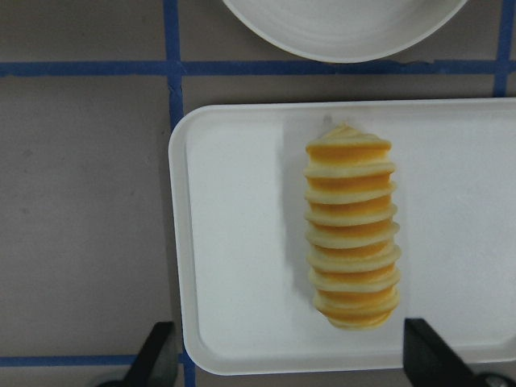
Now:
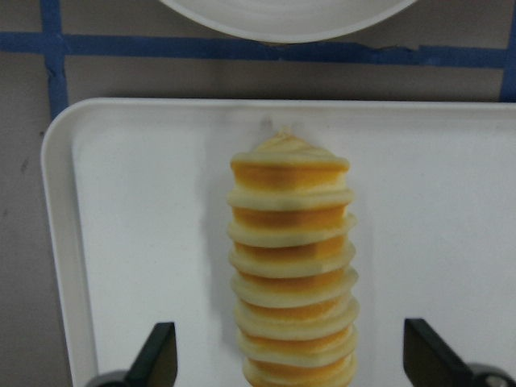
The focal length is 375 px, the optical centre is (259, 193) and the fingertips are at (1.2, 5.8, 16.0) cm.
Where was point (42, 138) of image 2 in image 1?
[168, 136]
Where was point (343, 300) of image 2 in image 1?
[390, 243]
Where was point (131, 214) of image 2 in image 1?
[227, 190]
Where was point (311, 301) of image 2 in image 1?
[370, 242]
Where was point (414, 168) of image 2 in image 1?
[435, 147]
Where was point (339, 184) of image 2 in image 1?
[385, 158]
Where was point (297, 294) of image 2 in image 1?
[359, 237]
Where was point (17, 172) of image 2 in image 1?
[143, 164]
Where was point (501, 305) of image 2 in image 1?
[503, 250]
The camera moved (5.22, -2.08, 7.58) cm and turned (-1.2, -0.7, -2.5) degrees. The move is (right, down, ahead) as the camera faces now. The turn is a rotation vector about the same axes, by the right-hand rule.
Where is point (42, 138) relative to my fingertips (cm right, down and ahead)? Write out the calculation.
Match in image 1: (168, 136)
Lens distortion: small
With the camera's turn undone = (168, 136) rotated by (1.2, 0.7, 2.5) degrees = (175, 124)
Parallax in x = 175 - 42 = 133 px
Pixels from centre = 175 - 259 = -84 px
Depth = (focal length * move right - pixels from centre * move ahead) / parallax = (375 * 5.22 - (-84) * 7.58) / 133 = (1957.5 - (-636.72)) / 133 = 2594.22 / 133 = 19.5 cm
Right of the camera = (x - centre x) * depth / focal length = (42 - 259) * 19.5 / 375 = -11.3 cm
Down from the camera = (y - centre y) * depth / focal length = (138 - 193) * 19.5 / 375 = -2.9 cm
From the fingertips = (right, down, depth) - fingertips = (-11.3, -2.9, 19.5) - (1.2, 5.8, 16.0) = (-12.5, -8.7, 3.5) cm
Would the fingertips close on that exact spot? no
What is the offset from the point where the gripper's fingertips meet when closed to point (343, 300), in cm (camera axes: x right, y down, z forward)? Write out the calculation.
Match in image 1: (390, 243)
Lens distortion: small
With the camera's turn undone = (390, 243) rotated by (1.2, 0.7, 2.5) degrees = (393, 241)
Parallax in y = 241 - 300 = -59 px
Pixels from centre = 241 - 193 = 48 px
Depth = (focal length * move down - pixels from centre * move ahead) / parallax = (375 * (-2.08) - 48 * 7.58) / (-59) = (-780 - 363.84) / (-59) = -1143.84 / (-59) = 19.4 cm
Right of the camera = (x - centre x) * depth / focal length = (343 - 259) * 19.4 / 375 = 4.3 cm
Down from the camera = (y - centre y) * depth / focal length = (300 - 193) * 19.4 / 375 = 5.5 cm
From the fingertips = (right, down, depth) - fingertips = (4.3, 5.5, 19.4) - (1.2, 5.8, 16.0) = (3.1, -0.3, 3.4) cm
Would the fingertips close on that exact spot? no
